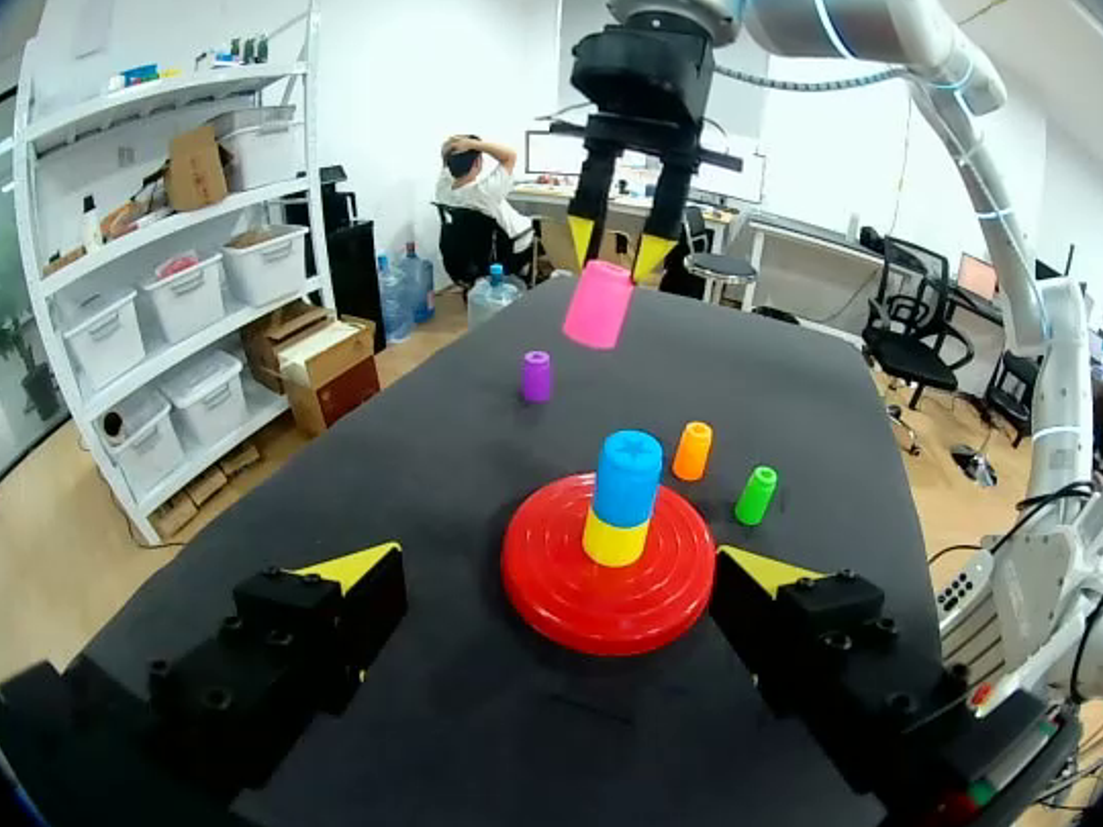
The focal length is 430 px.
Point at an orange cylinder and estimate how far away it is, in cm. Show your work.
Position in the image: (695, 440)
Opposite edges: (685, 481), (700, 423)
Size in pixels = √((700 - 685)² + (481 - 423)²) = 60 px
Actual size ≈ 6.0 cm
Depth = focal length · actual size / size in pixels = 430 · 6.0 / 60 = 43.0 cm
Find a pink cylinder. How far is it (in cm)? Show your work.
Position in the image: (599, 305)
Opposite edges: (586, 343), (613, 264)
Size in pixels = √((613 - 586)² + (343 - 264)²) = 83 px
Actual size ≈ 5.8 cm
Depth = focal length · actual size / size in pixels = 430 · 5.8 / 83 = 30.0 cm
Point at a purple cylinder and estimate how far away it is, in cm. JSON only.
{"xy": [536, 368], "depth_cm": 51.2}
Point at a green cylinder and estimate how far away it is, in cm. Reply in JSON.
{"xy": [758, 491], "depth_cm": 35.1}
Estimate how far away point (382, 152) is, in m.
2.136
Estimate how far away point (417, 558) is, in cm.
32.0
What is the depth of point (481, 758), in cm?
18.8
